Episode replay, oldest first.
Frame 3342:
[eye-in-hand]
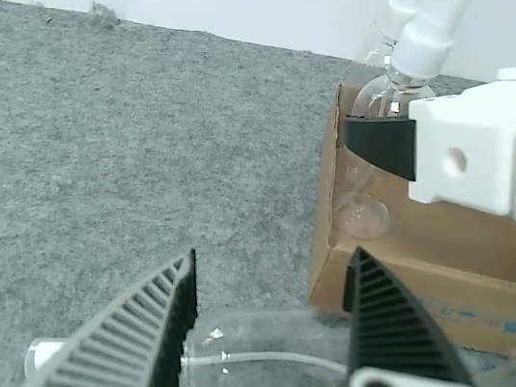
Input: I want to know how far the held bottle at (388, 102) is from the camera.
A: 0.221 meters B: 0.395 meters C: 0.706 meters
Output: A: 0.221 meters
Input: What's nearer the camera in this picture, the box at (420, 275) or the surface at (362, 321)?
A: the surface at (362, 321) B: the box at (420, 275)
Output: A: the surface at (362, 321)
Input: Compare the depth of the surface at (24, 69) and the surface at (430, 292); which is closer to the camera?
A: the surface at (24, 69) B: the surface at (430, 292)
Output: B: the surface at (430, 292)
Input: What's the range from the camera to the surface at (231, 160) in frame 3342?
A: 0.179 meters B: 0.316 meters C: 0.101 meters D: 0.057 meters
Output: B: 0.316 meters
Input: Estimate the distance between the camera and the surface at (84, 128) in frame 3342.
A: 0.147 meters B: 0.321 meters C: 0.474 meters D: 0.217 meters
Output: B: 0.321 meters
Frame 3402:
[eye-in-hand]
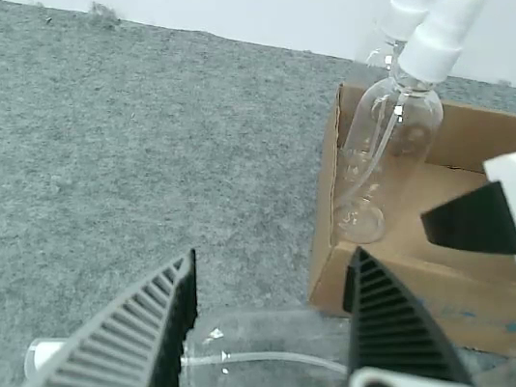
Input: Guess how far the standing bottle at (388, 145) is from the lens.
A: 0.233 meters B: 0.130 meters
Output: A: 0.233 meters
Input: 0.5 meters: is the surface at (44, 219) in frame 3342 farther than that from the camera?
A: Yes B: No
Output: B: No
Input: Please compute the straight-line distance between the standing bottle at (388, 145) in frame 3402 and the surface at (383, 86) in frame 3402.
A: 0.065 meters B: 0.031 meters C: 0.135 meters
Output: B: 0.031 meters
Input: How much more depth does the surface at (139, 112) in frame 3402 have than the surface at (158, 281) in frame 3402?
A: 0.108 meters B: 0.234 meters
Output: B: 0.234 meters
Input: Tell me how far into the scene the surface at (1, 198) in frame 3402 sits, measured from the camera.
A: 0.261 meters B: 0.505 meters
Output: A: 0.261 meters
